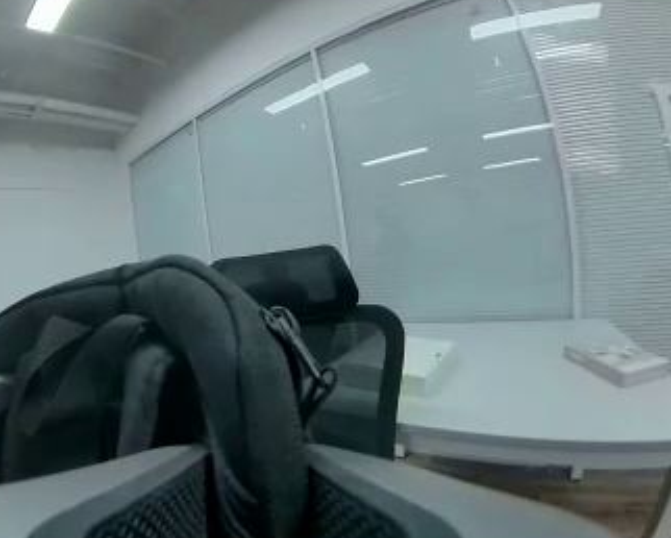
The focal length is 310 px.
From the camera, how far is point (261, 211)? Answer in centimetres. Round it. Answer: Its depth is about 189 centimetres.
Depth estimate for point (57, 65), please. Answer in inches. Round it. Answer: The depth is 70 inches.
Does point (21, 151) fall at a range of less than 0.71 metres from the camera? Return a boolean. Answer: False
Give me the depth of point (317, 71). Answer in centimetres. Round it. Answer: Roughly 163 centimetres.
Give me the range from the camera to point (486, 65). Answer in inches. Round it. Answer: Roughly 49 inches from the viewpoint.
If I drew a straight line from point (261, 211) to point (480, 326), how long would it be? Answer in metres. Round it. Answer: Best guess: 1.34 metres.
